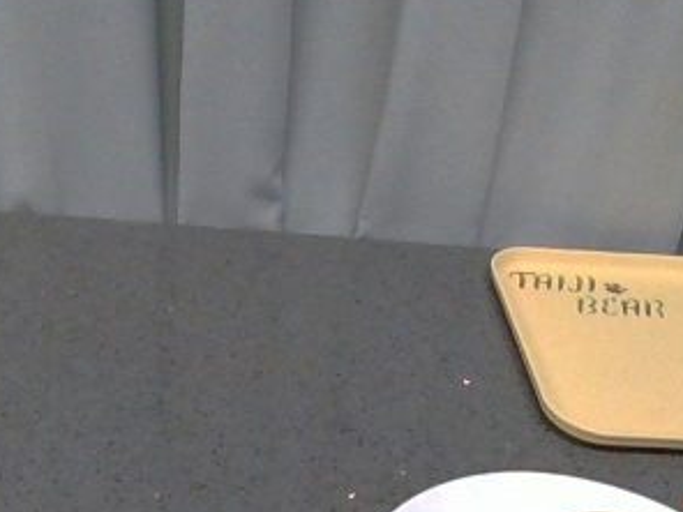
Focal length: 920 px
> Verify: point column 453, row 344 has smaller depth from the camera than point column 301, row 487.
nope
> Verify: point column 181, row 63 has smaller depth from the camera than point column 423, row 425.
nope
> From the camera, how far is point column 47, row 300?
62.4cm
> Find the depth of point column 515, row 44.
67.5cm
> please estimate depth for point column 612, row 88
69.4cm
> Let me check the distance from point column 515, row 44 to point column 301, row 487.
36.2cm
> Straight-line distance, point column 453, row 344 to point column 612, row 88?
22.5cm
